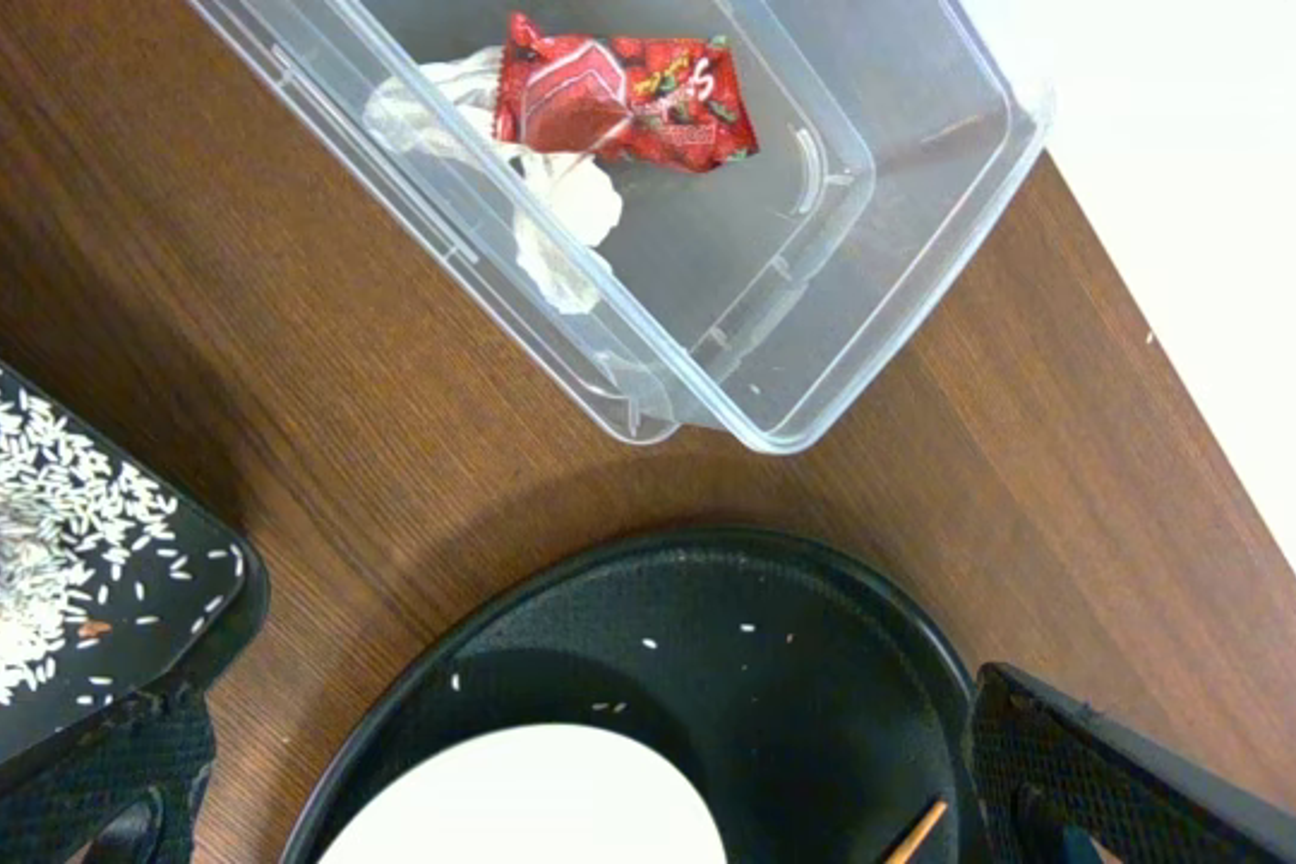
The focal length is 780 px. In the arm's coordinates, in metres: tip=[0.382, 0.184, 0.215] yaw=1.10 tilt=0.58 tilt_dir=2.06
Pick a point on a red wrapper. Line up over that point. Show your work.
Red wrapper: pixel (622, 97)
Where the gripper would land: (389, 521)
Error right in the image ≈ 0.081 m
Error up in the image ≈ 0.167 m
Image right, in the arm's axes = (cos(yaw), sin(yaw)) = (cos(1.10), sin(1.10)) = (0.454, 0.891)
Image up, in the arm's axes = (-sin(yaw), cos(yaw)) = (-0.891, 0.454)
Move = error right × image right + error up × image up = 0.081 × (0.454, 0.891) + 0.167 × (-0.891, 0.454) = (-0.112, 0.148) m
Target = tip + move = (0.382, 0.184) + (-0.112, 0.148) = (0.270, 0.332) m
Length of the move = √((-0.112)² + 0.148²) = 0.186 m
Lined up to begin with (within 0.02 m)? 0.186 ≥ 0.02, so no
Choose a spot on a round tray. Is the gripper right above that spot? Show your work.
Round tray: pixel (723, 644)
Where the gripper would land: (389, 521)
Error right in the image ≈ 0.149 m
Error up in the image ≈ -0.060 m
Image right, in the arm's axes = (cos(yaw), sin(yaw)) = (cos(1.10), sin(1.10)) = (0.454, 0.891)
Image up, in the arm's axes = (-sin(yaw), cos(yaw)) = (-0.891, 0.454)
Move = error right × image right + error up × image up = 0.149 × (0.454, 0.891) + (-0.060) × (-0.891, 0.454) = (0.121, 0.106) m
Target = tip + move = (0.382, 0.184) + (0.121, 0.106) = (0.503, 0.290) m
Length of the move = √(0.121² + 0.106²) = 0.161 m
Lined up (within 0.02 m)? 0.161 ≥ 0.02, so no
